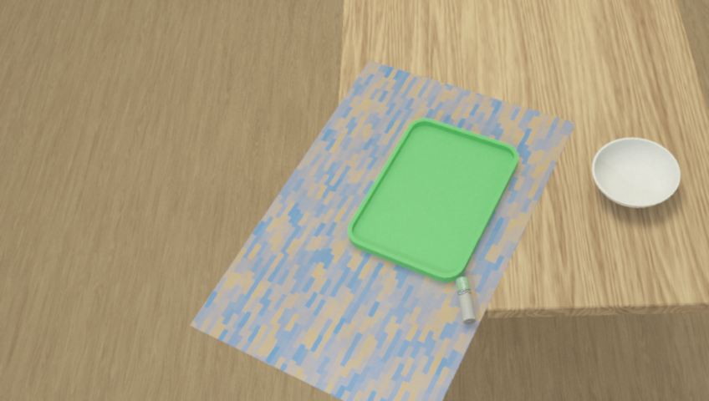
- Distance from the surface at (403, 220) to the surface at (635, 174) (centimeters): 35.6
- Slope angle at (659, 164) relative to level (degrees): 48
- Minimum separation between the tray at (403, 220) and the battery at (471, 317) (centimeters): 0.5
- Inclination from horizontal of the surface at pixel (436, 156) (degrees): 0
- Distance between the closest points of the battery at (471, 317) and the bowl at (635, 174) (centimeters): 23.5
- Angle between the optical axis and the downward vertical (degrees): 35
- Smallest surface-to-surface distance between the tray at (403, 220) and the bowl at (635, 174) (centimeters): 11.0
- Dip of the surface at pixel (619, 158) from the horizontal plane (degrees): 41
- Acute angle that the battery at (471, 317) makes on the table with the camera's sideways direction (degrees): 85
